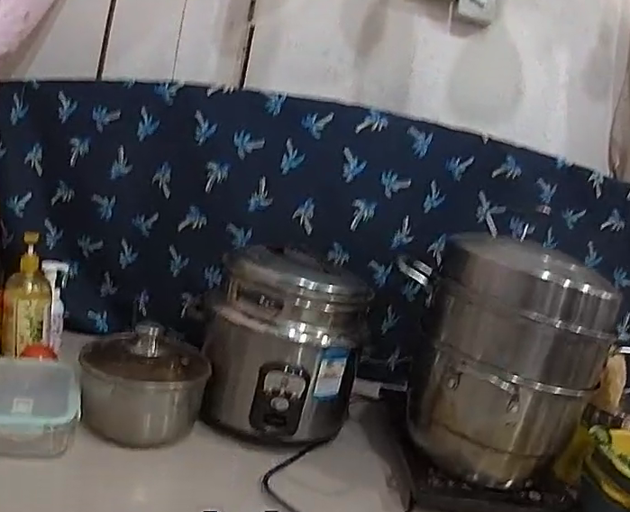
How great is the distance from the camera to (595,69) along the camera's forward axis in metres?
1.096

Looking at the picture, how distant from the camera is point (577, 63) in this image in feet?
3.580

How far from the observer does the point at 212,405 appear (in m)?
0.783

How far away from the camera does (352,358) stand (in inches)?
31.56

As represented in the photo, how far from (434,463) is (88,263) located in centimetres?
73.9

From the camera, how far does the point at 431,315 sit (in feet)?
2.544

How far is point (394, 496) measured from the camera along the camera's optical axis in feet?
2.366

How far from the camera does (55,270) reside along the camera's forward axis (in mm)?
923

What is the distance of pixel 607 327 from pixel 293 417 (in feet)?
1.514

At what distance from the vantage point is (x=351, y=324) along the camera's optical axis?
31.15 inches

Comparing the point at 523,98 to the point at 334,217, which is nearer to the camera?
the point at 334,217

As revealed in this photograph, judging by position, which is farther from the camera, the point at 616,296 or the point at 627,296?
the point at 627,296

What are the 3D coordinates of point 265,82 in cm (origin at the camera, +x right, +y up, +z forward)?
(-8.8, 34.5, 105.5)

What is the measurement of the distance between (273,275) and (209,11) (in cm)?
61.2

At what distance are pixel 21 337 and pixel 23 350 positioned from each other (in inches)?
0.84

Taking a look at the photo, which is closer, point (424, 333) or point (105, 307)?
point (424, 333)

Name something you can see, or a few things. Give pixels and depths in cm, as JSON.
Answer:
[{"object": "rice cooker", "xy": [287, 348], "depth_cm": 73.7}, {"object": "steel steamer pot", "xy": [517, 357], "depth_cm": 66.9}, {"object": "counter", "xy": [168, 510], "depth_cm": 57.7}, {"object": "small lidded pot", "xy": [145, 384], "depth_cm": 67.8}]

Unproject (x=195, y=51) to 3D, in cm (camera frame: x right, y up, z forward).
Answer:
(-22.1, 41.4, 103.6)
